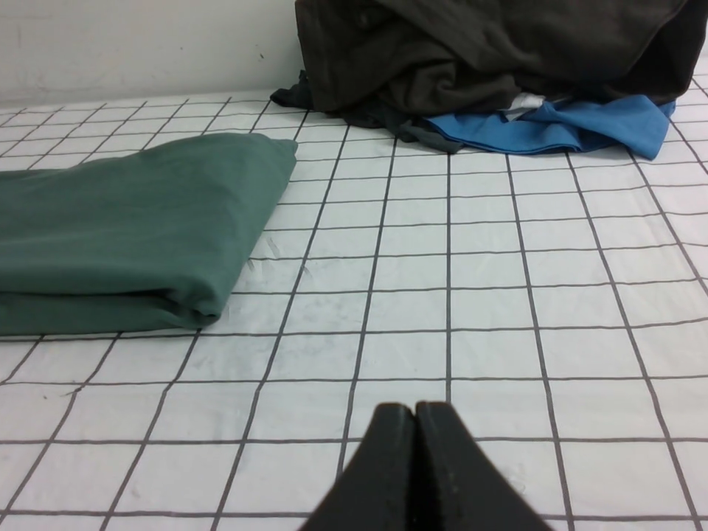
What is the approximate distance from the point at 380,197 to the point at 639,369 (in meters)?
0.241

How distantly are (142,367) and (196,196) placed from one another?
130 millimetres

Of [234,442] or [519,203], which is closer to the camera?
[234,442]

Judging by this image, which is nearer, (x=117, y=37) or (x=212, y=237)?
(x=212, y=237)

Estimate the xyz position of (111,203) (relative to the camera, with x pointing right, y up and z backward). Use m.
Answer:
(-0.164, 0.042, -0.466)

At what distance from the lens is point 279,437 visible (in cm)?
31.1

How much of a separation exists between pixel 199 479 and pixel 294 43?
1.752 feet

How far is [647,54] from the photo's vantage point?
55.4 centimetres

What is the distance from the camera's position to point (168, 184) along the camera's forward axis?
0.471 meters

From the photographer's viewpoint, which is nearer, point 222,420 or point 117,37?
point 222,420

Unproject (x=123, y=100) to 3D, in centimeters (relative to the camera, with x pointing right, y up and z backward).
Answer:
(-25.7, 18.4, -77.2)

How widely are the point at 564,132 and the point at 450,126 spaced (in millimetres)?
96

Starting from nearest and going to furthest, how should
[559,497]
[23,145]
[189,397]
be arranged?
1. [559,497]
2. [189,397]
3. [23,145]

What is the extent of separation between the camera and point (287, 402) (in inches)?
12.94

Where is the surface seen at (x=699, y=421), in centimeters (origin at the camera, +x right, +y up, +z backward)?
(15.0, -6.8, -28.2)

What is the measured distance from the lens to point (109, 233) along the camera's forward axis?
1.405ft

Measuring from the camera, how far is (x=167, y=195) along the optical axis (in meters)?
0.460

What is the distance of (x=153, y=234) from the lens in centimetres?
42.0

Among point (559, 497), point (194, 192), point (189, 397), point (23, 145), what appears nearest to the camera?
point (559, 497)

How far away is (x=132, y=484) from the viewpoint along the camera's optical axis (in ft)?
0.989

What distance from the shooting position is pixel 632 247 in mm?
401

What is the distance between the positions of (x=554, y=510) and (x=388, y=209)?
0.270 m

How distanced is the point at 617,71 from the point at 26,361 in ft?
1.548
